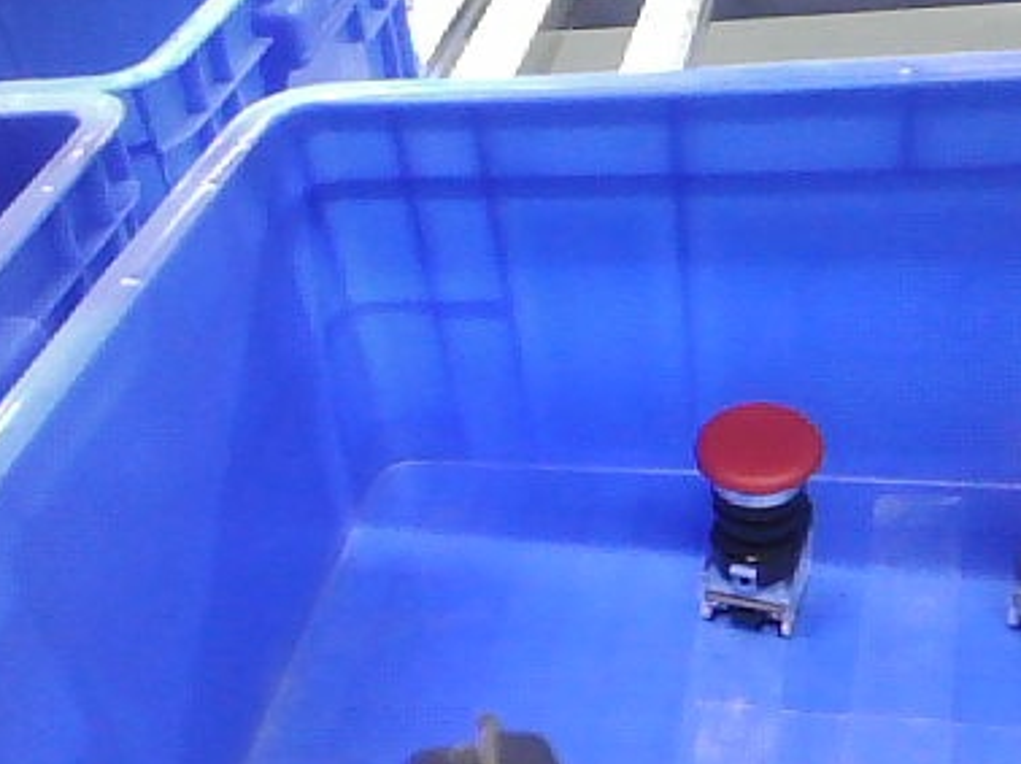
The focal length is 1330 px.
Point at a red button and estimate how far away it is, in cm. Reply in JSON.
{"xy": [763, 449], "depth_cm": 40.8}
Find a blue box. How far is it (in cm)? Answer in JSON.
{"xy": [341, 484], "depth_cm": 51.2}
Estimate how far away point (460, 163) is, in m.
0.447
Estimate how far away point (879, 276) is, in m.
0.434
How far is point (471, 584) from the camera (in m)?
0.487
